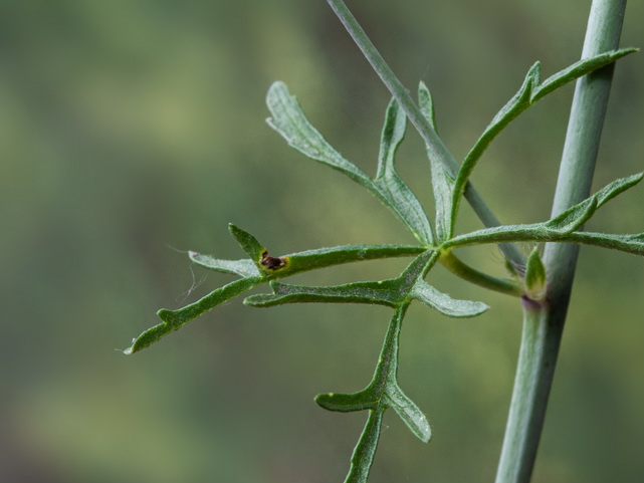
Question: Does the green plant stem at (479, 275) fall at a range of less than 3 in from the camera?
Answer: no

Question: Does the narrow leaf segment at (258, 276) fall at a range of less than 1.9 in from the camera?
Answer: no

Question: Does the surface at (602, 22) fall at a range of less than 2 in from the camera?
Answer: no

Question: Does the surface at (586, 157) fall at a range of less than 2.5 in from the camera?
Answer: no

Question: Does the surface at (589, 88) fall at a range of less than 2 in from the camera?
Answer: no

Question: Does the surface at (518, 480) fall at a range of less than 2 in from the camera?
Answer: no

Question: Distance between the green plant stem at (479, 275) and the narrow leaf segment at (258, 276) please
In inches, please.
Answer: 0.7 in

